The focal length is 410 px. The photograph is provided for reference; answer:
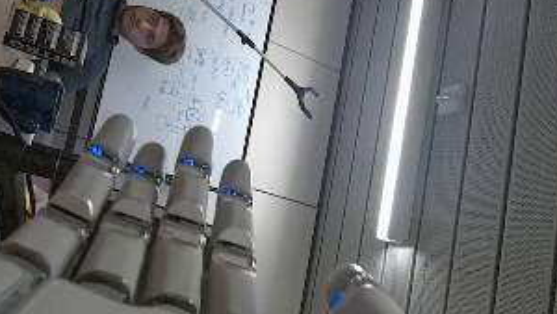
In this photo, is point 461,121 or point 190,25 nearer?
point 461,121

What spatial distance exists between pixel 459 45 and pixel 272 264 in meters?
1.40

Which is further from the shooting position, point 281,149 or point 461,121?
point 281,149

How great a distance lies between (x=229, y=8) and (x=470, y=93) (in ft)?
4.08

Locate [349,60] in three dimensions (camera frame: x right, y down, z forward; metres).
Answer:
(0.444, -0.553, 2.769)

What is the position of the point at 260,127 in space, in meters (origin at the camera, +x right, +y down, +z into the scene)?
(-0.114, -0.152, 2.476)

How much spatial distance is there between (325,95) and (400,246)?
3.739 ft

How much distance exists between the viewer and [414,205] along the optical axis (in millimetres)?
1900

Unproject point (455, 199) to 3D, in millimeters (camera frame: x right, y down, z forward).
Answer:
(715, 171, 1729)

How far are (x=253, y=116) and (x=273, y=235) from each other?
660 millimetres

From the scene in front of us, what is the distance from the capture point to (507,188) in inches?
61.08

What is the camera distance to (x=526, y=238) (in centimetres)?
143.6

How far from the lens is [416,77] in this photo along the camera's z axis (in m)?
2.02

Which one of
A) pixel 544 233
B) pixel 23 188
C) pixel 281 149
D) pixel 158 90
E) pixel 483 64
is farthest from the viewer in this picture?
pixel 281 149

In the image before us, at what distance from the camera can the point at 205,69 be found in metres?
2.15

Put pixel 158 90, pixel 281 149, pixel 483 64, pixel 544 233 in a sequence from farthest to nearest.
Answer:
pixel 281 149 > pixel 158 90 > pixel 483 64 > pixel 544 233

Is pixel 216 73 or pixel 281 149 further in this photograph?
pixel 281 149

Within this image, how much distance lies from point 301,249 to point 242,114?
0.85 metres

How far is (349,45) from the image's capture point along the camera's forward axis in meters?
2.82

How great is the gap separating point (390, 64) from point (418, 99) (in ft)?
1.47

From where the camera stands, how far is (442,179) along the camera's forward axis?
5.963 ft

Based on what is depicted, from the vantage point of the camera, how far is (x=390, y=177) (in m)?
1.90

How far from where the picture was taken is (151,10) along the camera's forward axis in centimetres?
173.5
